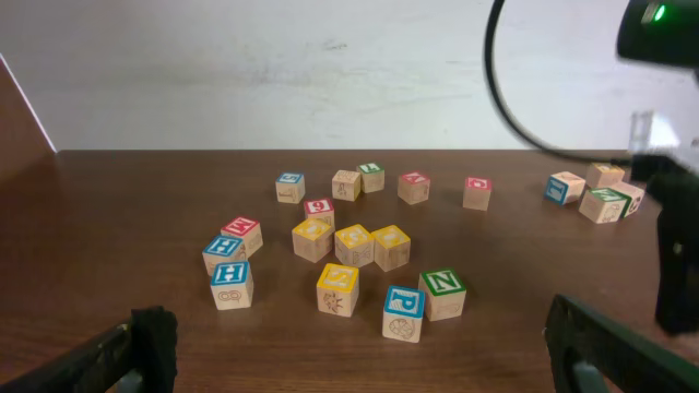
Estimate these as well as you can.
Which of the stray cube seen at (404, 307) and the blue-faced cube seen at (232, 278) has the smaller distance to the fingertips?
the stray cube
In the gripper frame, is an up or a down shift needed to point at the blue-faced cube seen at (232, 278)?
down
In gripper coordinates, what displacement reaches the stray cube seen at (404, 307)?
0.043 m right, 0.128 m down, 0.141 m forward
